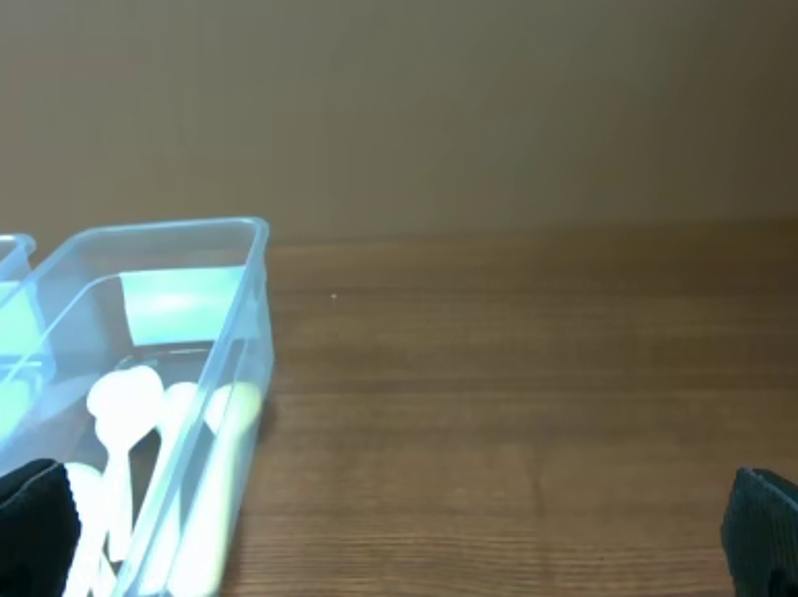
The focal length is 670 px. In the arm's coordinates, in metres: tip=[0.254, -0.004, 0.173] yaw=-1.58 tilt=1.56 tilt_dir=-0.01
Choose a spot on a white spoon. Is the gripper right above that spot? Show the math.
White spoon: at (127, 395)
Where the gripper would land: below the image
Gap right in the image ≈ -0.174 m
Gap up in the image ≈ 0.255 m
Image right, in the arm's axes = (cos(yaw), sin(yaw)) = (cos(-1.58), sin(-1.58)) = (-0.009, -1.000)
Image up, in the arm's axes = (-sin(yaw), cos(yaw)) = (1.000, -0.009)
Move = gap right × image right + gap up × image up = -0.174 × (-0.009, -1.000) + 0.255 × (1.000, -0.009) = (0.257, 0.172) m
Target = tip + move = (0.254, -0.004) + (0.257, 0.172) = (0.511, 0.168) m
Length of the move = √(0.257² + 0.172²) = 0.309 m
Lined up (within 0.02 m)? 0.309 ≥ 0.02, so no
